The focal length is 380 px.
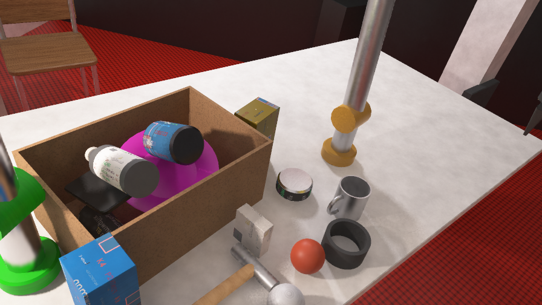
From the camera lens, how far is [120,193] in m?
0.65

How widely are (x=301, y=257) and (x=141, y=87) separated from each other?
745 millimetres

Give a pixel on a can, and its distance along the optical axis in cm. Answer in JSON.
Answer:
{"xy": [173, 142], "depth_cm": 68.4}

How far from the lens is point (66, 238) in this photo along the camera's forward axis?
641 mm

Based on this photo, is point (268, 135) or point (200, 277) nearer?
point (200, 277)

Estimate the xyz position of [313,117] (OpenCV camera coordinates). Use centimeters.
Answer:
(13.0, -10.8, 117.6)

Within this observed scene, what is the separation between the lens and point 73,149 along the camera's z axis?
0.73 m

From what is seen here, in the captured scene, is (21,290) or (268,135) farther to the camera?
(268,135)

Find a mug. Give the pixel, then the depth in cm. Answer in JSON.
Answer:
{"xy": [349, 202], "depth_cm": 83.0}

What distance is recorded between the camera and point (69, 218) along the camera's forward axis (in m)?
0.56

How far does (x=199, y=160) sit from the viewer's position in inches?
31.55

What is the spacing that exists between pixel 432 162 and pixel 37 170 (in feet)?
3.15

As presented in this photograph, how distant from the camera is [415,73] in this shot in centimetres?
152.5

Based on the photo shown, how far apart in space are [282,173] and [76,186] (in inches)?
17.11

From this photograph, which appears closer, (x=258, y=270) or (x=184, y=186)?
(x=258, y=270)

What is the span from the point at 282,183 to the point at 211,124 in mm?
212

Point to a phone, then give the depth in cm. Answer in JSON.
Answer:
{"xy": [97, 193], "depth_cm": 67.0}

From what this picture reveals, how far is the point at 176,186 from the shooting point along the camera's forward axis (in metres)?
0.76

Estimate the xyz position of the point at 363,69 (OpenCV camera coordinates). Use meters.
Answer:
(0.205, -0.185, 0.855)

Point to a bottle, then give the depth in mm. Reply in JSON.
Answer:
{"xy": [123, 170], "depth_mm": 596}

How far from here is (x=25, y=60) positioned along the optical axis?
2067mm
